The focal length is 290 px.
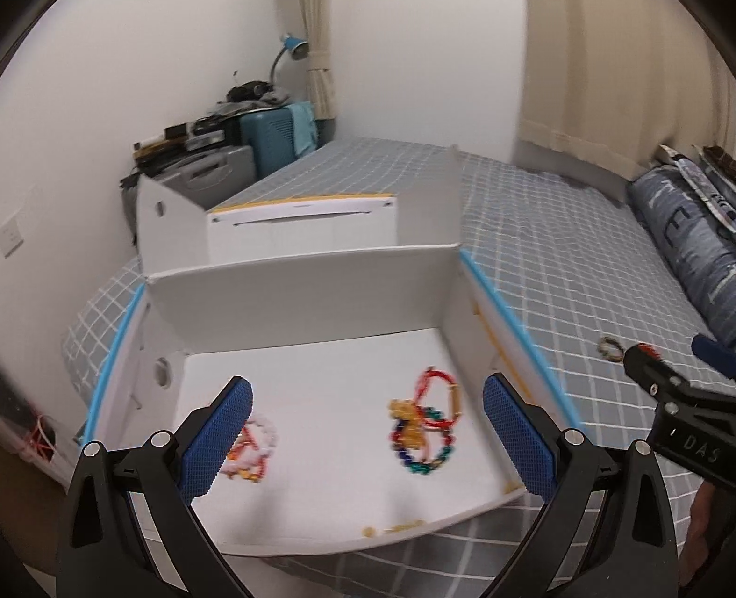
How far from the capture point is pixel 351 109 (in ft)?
3.709

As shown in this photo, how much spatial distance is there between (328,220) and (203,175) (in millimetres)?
546

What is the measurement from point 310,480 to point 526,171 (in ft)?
4.082

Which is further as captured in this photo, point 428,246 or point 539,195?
point 539,195

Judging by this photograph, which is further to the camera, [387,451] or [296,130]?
[296,130]

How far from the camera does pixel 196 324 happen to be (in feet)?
0.905

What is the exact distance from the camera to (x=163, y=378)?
0.778 ft

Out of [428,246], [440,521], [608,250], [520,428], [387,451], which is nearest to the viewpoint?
[520,428]

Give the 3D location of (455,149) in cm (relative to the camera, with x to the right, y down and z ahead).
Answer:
(9.9, -16.7, 28.0)

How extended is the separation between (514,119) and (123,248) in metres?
1.549

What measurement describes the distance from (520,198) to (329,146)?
0.809 metres

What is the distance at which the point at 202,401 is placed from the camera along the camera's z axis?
0.259 meters

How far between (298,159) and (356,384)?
3.523 ft

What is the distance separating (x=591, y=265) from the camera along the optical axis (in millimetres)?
543

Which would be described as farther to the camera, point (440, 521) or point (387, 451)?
point (387, 451)

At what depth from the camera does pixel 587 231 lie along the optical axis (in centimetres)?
69.6

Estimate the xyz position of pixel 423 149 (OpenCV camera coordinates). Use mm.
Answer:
(232, -623, 1068)

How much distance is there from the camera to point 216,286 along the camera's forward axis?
0.832ft

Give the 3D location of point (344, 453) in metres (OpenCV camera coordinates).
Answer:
(-0.021, 0.140, 0.233)

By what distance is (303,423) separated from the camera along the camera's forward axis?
10.02 inches

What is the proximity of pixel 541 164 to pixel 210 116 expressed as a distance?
134.1 centimetres

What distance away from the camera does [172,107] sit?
2.176 ft

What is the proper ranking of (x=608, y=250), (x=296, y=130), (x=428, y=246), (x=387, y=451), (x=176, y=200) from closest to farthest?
(x=387, y=451)
(x=428, y=246)
(x=176, y=200)
(x=608, y=250)
(x=296, y=130)
